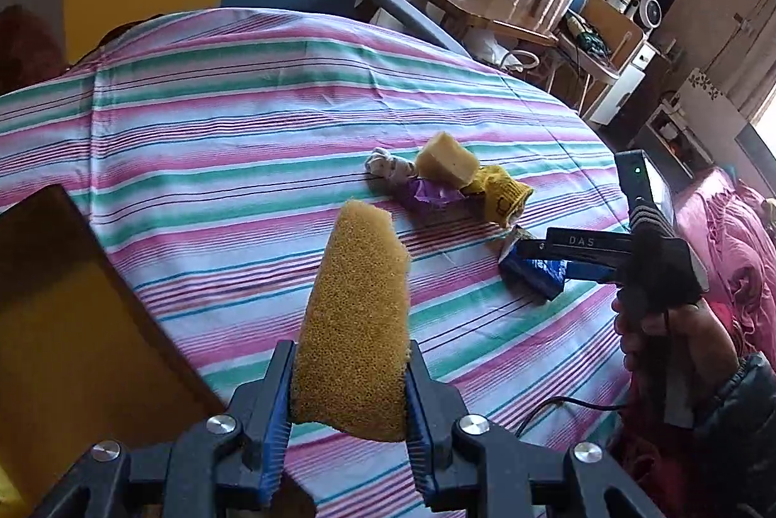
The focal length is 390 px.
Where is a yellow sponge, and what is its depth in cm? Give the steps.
Pixel: (352, 355)
Opposite edges: (304, 317), (408, 322)
Size in the image = √((408 - 304)² + (322 - 317)²) = 104 px
Physical size ≈ 3.0 cm
Distance = focal length × physical size / size in the image = 390 × 3.0 / 104 = 11.2 cm
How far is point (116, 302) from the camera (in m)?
0.241
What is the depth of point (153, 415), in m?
0.208
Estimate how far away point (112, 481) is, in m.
0.053
